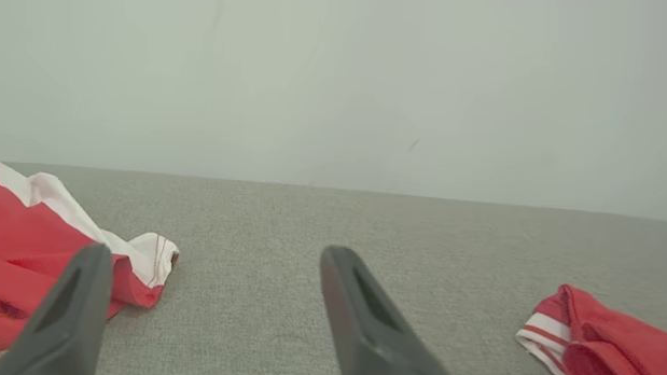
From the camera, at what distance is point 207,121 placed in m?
0.66

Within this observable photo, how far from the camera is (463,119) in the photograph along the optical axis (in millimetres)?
731

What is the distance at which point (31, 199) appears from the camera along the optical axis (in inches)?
13.46

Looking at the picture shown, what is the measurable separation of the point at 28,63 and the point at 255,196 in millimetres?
360

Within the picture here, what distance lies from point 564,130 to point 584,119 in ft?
0.09

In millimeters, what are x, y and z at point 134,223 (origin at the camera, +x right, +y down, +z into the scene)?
(-147, 25, 372)

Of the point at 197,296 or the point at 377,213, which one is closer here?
the point at 197,296

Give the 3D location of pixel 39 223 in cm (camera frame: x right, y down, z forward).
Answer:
(-18.9, 2.1, 30.9)

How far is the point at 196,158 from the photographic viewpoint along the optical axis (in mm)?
673

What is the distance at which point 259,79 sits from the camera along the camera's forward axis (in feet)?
2.15

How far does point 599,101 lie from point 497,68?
0.14m

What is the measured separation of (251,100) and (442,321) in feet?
1.36

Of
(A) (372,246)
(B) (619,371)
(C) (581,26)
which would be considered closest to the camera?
(B) (619,371)

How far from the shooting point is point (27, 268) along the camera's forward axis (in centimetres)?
25.0

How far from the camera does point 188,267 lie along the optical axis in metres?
0.33

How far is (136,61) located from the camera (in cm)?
61.4

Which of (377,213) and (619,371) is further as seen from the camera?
(377,213)

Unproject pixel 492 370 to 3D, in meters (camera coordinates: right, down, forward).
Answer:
(0.086, 0.100, 0.306)

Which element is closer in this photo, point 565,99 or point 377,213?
point 377,213

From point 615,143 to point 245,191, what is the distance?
21.39 inches

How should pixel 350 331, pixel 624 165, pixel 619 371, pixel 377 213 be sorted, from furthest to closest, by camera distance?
pixel 624 165 > pixel 377 213 > pixel 619 371 > pixel 350 331

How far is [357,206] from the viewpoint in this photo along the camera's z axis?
47.8cm

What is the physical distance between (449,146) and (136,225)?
0.48 metres
